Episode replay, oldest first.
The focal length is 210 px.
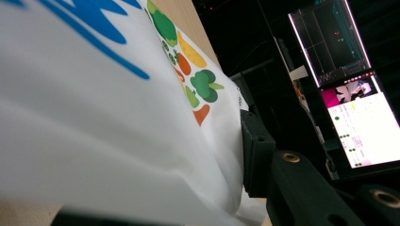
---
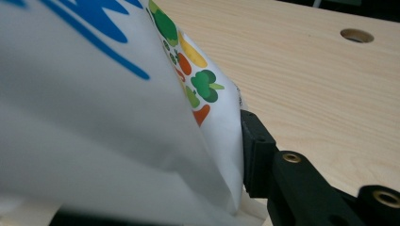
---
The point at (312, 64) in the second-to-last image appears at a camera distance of 2.2 m.
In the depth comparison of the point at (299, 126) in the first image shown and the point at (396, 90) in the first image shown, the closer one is the point at (299, 126) in the first image shown.
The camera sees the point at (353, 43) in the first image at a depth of 2.0 m.
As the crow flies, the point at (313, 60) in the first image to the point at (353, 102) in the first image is 0.6 m.
